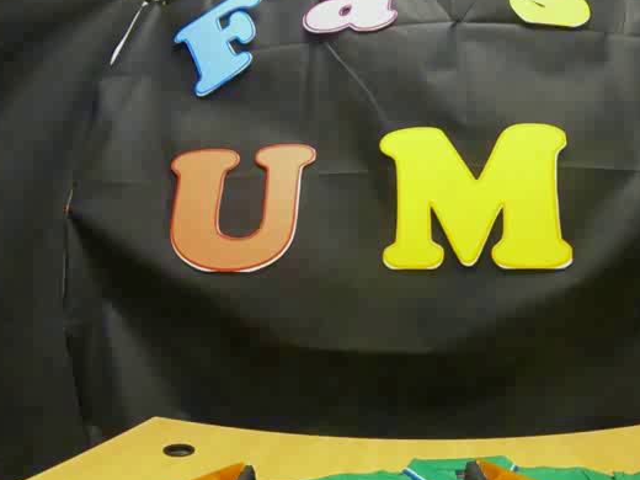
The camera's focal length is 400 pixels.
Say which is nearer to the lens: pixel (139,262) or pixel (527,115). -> pixel (527,115)
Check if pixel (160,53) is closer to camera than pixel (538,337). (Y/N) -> N
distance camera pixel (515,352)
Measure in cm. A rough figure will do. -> 59
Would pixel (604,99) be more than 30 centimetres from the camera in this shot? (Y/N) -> Y
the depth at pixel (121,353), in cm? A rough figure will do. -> 85
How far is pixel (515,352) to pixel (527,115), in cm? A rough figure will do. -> 50
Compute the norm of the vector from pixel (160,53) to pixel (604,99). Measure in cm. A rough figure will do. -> 110
